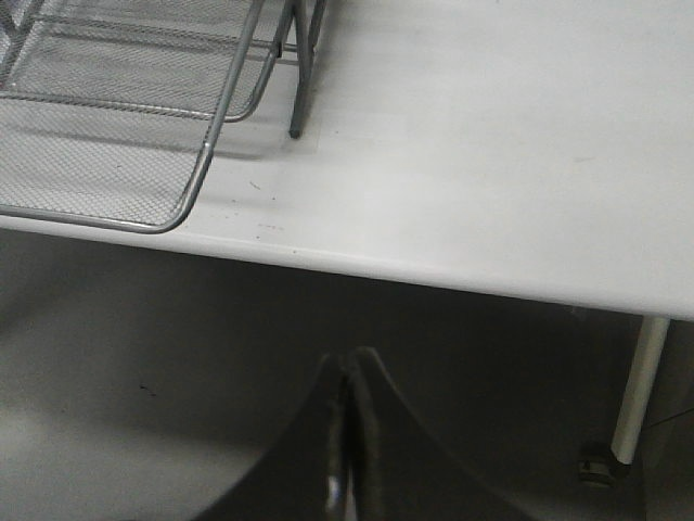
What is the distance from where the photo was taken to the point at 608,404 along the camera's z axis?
3.384ft

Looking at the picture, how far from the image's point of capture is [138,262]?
121.1 cm

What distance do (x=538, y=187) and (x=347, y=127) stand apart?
168 mm

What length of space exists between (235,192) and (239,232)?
38 mm

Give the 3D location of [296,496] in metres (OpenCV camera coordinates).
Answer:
(-0.006, 0.030, 0.064)

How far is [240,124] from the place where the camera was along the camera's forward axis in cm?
47.3

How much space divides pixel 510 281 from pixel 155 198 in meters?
0.288

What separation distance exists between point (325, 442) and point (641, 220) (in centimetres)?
41.8

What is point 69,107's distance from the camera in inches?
19.13

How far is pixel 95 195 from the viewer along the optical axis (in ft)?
1.445

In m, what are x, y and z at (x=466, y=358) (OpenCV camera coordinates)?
(0.251, 0.225, 1.089)

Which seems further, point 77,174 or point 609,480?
point 609,480

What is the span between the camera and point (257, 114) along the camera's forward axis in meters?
0.478

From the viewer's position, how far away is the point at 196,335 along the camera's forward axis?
1160mm

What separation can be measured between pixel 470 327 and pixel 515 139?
716 millimetres

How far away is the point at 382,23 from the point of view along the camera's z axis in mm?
531

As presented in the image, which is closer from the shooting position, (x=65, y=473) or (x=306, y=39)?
(x=306, y=39)

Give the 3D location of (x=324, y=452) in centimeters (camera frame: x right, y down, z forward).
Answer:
(-0.3, 2.8, 7.5)

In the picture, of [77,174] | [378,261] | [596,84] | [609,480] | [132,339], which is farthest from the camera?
[132,339]

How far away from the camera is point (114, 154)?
18.10 inches

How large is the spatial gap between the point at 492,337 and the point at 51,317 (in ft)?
3.152

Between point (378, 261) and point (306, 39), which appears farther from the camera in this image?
point (306, 39)

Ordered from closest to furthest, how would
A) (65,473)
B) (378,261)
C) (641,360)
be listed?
1. (378,261)
2. (641,360)
3. (65,473)
